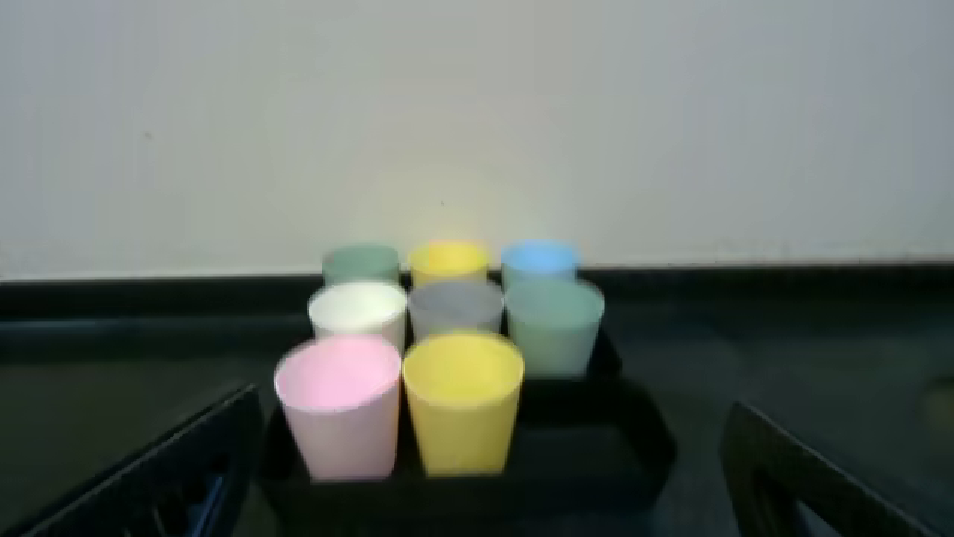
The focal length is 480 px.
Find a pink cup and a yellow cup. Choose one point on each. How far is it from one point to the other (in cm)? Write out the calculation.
Pink cup: at (339, 372), depth ~ 34.2 cm
Yellow cup: at (462, 364), depth ~ 34.4 cm
Difference across the image ~ 8.8 cm
Depth difference = 34.4 - 34.2 = 0.2 cm
Distance = sqrt(difference across the image**2 + depth difference**2) = sqrt(8.8**2 + 0.2**2) = 8.8 cm
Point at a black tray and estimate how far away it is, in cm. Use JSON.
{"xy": [594, 446], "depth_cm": 36.3}
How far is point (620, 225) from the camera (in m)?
0.51
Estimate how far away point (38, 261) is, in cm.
53.8
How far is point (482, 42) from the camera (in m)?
0.44
